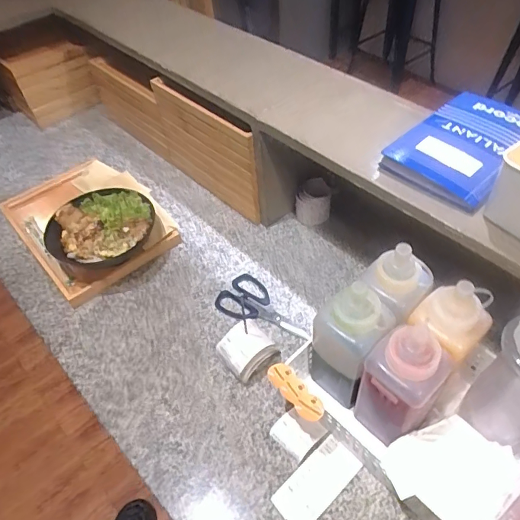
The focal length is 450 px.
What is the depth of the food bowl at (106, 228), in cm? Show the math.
Edge pixels: (45, 228), (152, 228)
True size ≈ 19.4 cm
Apparent size = 152 − 45 = 107 px
Distance = focal length × true size / apparent size = 450 × 19.4 / 107 = 81.6 cm
